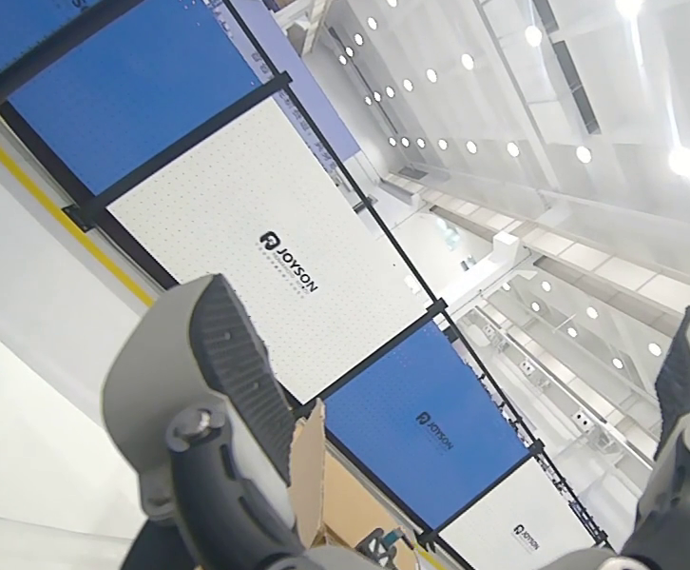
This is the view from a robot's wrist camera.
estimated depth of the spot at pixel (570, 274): 1246.9 cm
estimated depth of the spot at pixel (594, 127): 1027.0 cm
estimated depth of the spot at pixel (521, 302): 1363.5 cm
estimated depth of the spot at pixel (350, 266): 265.0 cm
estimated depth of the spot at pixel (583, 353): 1210.6 cm
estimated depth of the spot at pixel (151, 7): 214.5 cm
